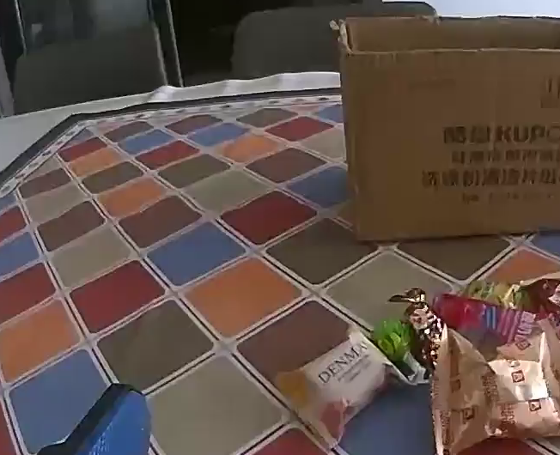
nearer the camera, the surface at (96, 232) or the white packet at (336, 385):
white packet at (336, 385)
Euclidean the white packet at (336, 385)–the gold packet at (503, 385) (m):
0.085
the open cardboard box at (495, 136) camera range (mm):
340
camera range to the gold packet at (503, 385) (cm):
22.4
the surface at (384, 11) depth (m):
0.858
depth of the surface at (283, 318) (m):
0.350
